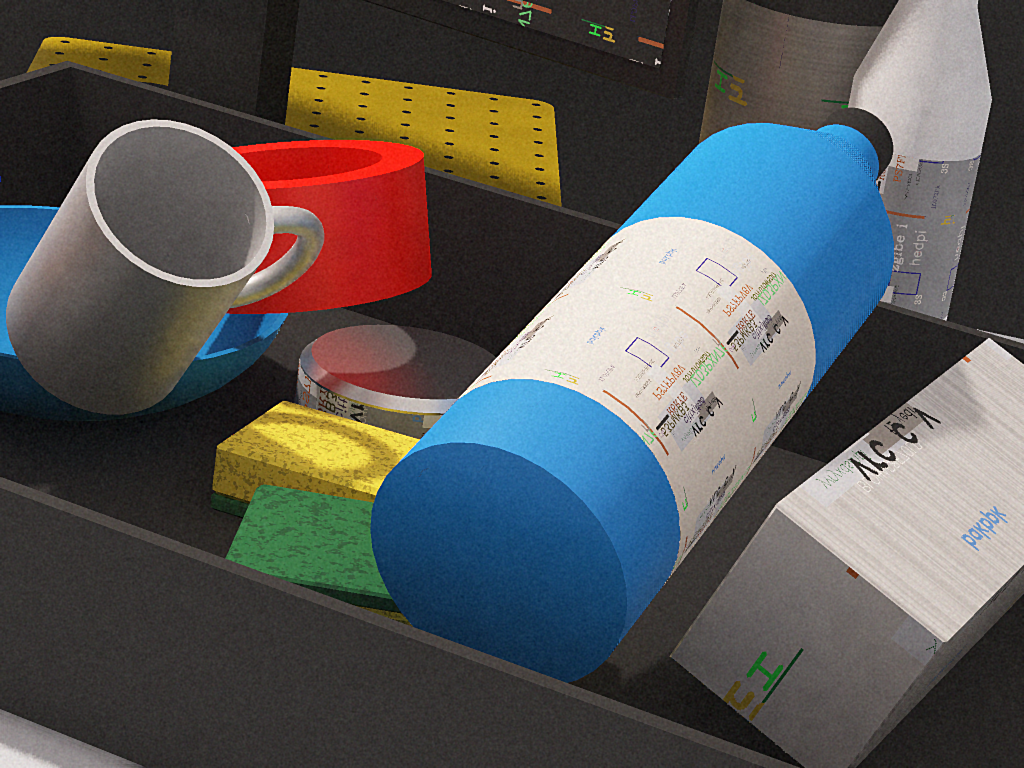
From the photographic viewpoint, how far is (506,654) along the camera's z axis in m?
0.94

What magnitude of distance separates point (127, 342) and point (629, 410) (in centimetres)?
21.9

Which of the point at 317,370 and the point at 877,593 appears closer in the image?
the point at 877,593

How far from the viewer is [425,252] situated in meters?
1.18

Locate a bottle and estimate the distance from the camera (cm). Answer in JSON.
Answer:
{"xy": [639, 397], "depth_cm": 93.9}

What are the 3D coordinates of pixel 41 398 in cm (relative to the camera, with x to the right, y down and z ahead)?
(-17.6, 0.5, 113.0)

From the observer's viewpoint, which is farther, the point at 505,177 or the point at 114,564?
the point at 505,177

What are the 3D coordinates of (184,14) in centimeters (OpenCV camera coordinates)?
(-15.9, -17.9, 146.9)

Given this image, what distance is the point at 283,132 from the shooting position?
1324mm

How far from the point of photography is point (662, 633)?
3.523 ft

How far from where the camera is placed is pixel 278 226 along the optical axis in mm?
1088

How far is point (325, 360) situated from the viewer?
117.7 cm

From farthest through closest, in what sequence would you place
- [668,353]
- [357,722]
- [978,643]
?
[978,643] > [668,353] > [357,722]

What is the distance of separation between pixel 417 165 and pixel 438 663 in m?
0.34

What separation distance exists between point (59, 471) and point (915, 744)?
33.6 centimetres

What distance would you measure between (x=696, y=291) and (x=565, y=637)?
0.428 ft

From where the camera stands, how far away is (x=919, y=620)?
95.1cm

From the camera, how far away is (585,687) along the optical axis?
1026mm
